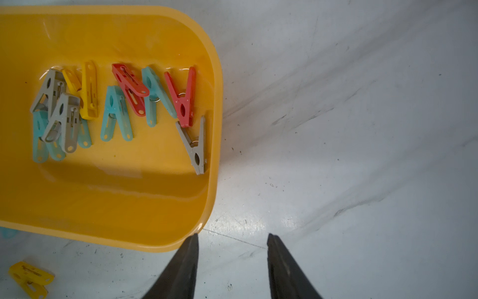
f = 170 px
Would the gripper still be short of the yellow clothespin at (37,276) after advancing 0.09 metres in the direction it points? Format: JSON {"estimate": false}
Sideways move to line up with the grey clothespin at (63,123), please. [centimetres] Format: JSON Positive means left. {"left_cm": 17.5}
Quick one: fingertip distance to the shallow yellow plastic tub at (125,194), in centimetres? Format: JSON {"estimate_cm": 15.8}
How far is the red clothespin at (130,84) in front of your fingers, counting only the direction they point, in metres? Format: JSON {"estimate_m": 0.115}
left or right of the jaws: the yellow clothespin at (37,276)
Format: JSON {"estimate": "left"}
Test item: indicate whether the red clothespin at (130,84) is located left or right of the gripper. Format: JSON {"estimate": "left"}
